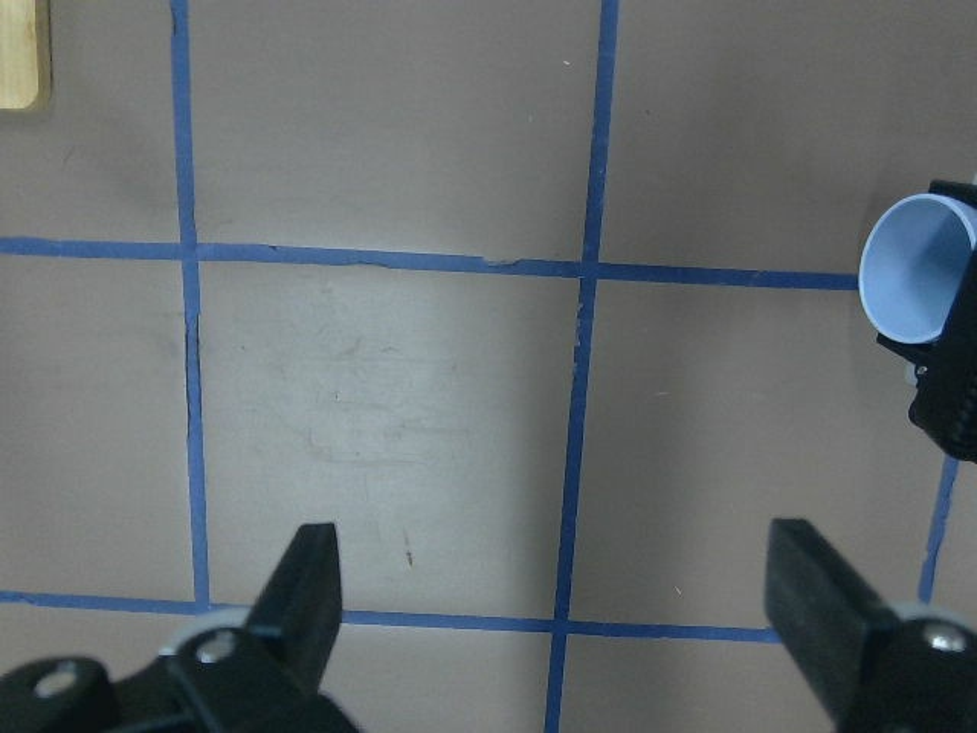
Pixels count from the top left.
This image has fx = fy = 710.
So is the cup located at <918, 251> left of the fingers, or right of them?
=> Right, I think.
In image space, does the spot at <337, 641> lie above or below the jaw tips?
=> The spot at <337, 641> appears below the jaw tips in the picture.
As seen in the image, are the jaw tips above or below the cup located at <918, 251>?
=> In the image, the jaw tips are below the cup located at <918, 251>.
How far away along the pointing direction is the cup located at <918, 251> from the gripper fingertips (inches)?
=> 9.5 in or so.
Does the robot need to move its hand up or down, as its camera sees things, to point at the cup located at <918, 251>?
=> Camera frame says up.
